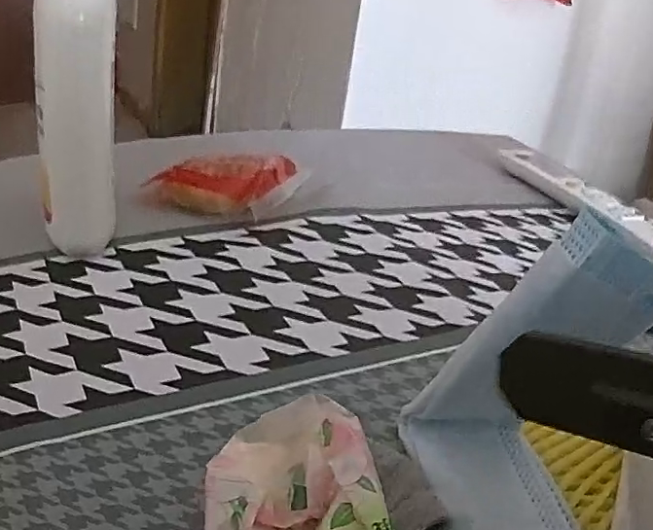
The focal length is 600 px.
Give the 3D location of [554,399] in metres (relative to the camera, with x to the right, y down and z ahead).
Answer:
(0.047, 0.025, 0.114)

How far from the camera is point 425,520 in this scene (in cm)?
14.6

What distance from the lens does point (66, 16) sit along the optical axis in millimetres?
225

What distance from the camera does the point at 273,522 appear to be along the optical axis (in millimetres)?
108

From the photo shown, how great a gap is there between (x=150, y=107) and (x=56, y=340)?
2.789m

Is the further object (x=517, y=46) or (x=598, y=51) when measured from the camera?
(x=598, y=51)

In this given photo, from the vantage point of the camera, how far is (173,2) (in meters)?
2.443

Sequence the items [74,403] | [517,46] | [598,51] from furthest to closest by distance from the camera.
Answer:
1. [598,51]
2. [517,46]
3. [74,403]

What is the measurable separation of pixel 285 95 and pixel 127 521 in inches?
61.96

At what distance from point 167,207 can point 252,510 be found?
0.832 ft

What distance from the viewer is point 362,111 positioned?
141.6 cm

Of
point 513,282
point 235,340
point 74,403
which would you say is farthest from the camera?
point 513,282

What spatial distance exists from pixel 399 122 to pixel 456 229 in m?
1.161

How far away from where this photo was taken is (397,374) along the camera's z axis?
234mm

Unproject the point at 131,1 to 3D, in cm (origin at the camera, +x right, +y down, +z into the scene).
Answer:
(-97.8, -145.8, 287.5)

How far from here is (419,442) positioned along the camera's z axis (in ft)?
0.573

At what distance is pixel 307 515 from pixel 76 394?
123 mm

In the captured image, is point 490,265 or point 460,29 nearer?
point 490,265

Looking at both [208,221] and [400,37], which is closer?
[208,221]

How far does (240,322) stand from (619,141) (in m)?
2.081

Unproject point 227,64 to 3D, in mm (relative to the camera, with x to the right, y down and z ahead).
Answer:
(-319, -695, 1952)

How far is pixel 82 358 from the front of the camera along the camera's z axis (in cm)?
21.4

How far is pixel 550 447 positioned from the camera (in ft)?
0.637
